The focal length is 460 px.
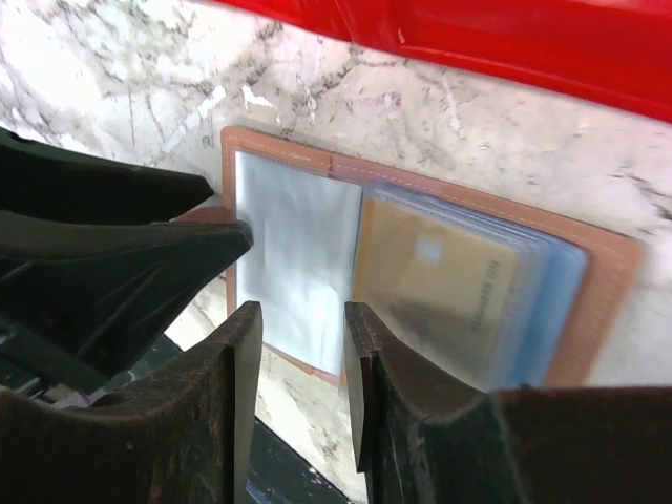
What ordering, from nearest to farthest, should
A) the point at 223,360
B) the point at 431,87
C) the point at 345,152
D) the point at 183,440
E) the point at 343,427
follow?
the point at 183,440
the point at 223,360
the point at 431,87
the point at 345,152
the point at 343,427

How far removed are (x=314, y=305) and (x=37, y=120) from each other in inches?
10.82

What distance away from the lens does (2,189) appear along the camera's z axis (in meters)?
0.168

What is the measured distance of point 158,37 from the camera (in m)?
0.215

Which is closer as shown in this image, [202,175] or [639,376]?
[639,376]

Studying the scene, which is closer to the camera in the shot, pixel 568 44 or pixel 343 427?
pixel 568 44

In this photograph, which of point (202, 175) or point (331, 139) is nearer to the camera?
point (331, 139)

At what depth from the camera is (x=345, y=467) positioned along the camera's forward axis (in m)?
0.227

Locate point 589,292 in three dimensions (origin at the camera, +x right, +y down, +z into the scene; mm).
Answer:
(73, 12, 132)

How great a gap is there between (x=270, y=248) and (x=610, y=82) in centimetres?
13.9

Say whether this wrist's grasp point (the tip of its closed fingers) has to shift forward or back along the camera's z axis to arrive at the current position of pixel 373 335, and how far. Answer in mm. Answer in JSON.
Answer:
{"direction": "back", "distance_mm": 39}

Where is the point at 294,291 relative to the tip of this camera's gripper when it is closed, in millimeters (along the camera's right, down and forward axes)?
(-8, -2, 55)

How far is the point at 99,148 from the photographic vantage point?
28.3 centimetres

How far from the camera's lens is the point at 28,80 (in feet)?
1.033

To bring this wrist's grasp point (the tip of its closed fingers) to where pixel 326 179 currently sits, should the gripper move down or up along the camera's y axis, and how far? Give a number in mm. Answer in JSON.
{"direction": "up", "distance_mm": 47}

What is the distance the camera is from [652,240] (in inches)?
4.70

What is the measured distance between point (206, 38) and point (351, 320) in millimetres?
143

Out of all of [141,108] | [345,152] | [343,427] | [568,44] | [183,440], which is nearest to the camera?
[183,440]

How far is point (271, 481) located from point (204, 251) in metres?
0.172

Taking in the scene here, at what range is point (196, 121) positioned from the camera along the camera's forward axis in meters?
0.217

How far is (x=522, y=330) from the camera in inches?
5.54

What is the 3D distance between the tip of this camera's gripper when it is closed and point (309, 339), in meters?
0.063

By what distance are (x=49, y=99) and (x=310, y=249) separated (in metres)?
0.242

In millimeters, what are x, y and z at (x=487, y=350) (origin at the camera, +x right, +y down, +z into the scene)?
(49, 32, 149)

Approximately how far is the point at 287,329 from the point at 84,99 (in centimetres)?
19.5

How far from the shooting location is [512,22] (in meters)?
0.122

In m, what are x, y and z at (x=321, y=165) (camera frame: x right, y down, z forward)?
(-0.006, -0.033, 0.174)
